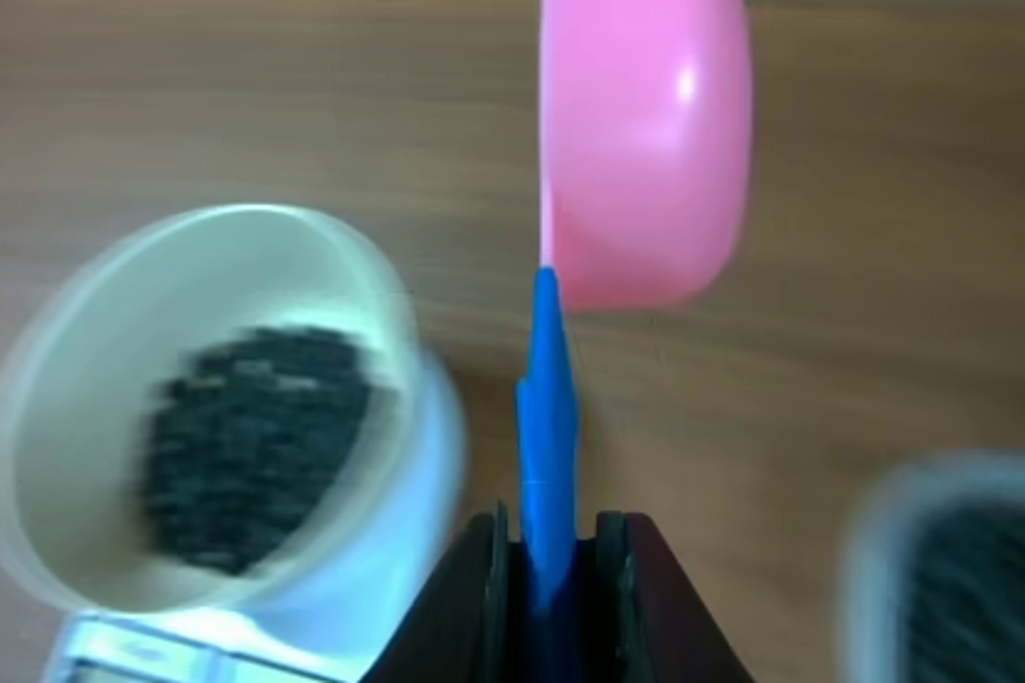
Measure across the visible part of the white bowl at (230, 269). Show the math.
True size ≈ 16.1 cm
Edges: (197, 210), (197, 605)
Size in pixels = 605 - 210 = 395 px
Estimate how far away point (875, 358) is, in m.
0.369
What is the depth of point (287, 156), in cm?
49.4
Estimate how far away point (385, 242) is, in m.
0.449
